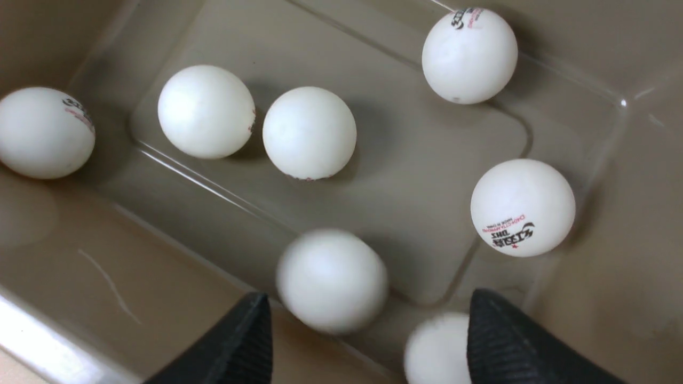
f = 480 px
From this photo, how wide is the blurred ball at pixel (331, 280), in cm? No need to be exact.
The blurred ball at pixel (331, 280) is roughly 4 centimeters across.
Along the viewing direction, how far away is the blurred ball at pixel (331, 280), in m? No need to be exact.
The distance between the lens and the blurred ball at pixel (331, 280) is 0.18 meters.
